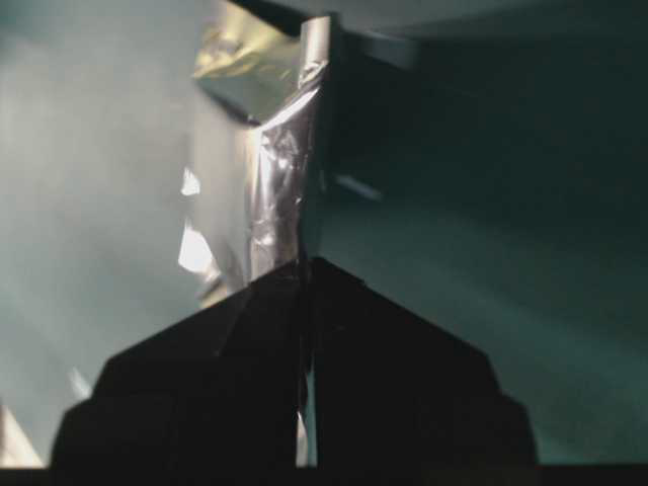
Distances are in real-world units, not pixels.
Measure point [68, 315] to point [426, 170], straight line.
Answer:
approx. 11.4 in
How far is point [100, 432] to point [551, 16]?
Answer:
approx. 6.0 in
is point [262, 411] behind point [158, 270] depth-wise
(yes/no)
Answer:
no
Give an estimate of the distance between point [625, 310] and point [158, 270].
Answer:
approx. 8.9 in
